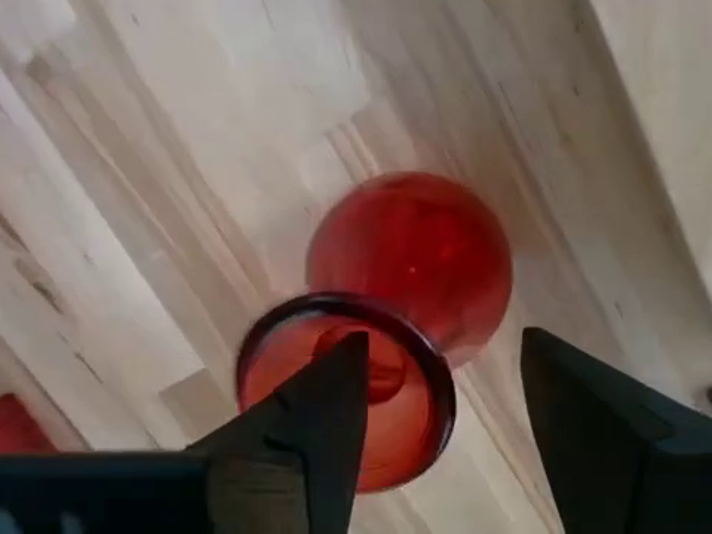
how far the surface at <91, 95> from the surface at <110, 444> 16.9 cm
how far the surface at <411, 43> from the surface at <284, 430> 14.4 cm
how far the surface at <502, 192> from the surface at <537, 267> 3.1 cm
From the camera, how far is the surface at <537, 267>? 17.4 cm
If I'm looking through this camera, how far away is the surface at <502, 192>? 17.1 cm
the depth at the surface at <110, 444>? 25.6 cm
